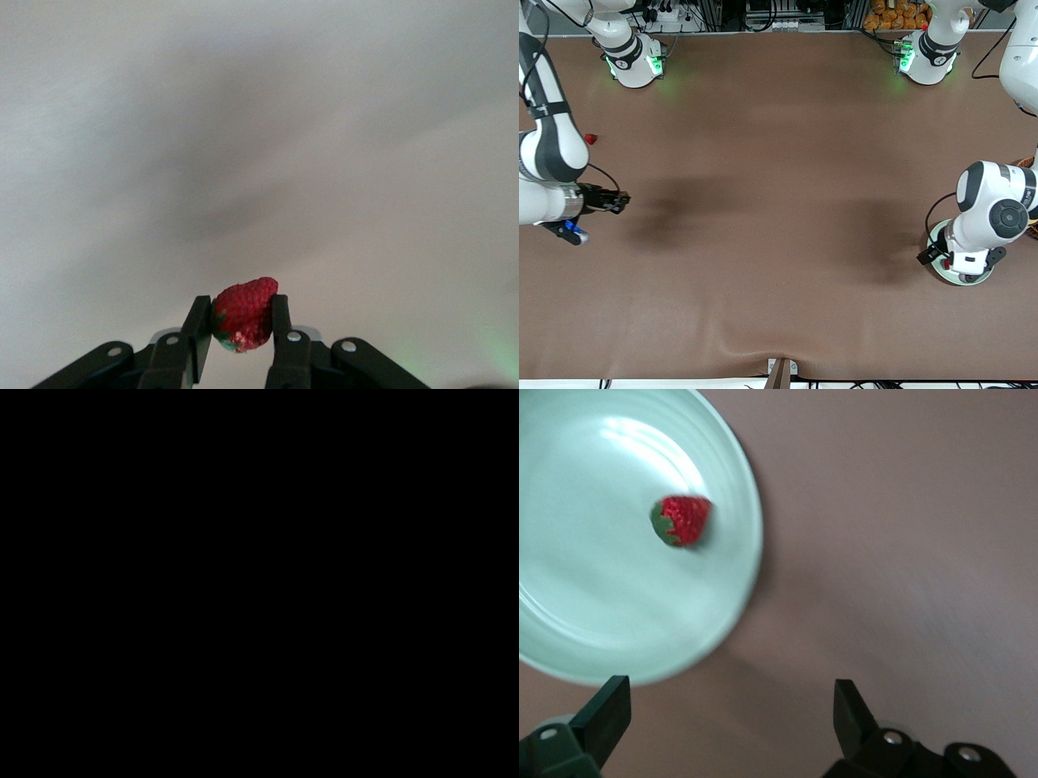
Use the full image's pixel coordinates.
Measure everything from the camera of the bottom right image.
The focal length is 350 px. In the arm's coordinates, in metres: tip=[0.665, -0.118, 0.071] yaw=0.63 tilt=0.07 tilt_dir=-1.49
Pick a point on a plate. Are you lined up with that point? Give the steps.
Plate: pixel (572, 643)
Going straight down, the gripper lands at: (743, 642)
Offset right in the picture ≈ -0.114 m
Offset up in the picture ≈ 0.004 m
Picture right, in the arm's axes = (cos(yaw), sin(yaw)) = (cos(0.63), sin(0.63)) = (0.808, 0.589)
Picture up, in the arm's axes = (-sin(yaw), cos(yaw)) = (-0.589, 0.808)
Move = offset right × picture right + offset up × picture up = -0.114 × (0.808, 0.589) + 0.004 × (-0.589, 0.808) = (-0.094, -0.064) m
Target = tip + move = (0.665, -0.118) + (-0.094, -0.064) = (0.571, -0.182) m
Length of the move = √((-0.094)² + (-0.064)²) = 0.114 m
Lined up (within 0.02 m)? 0.114 ≥ 0.02, so no
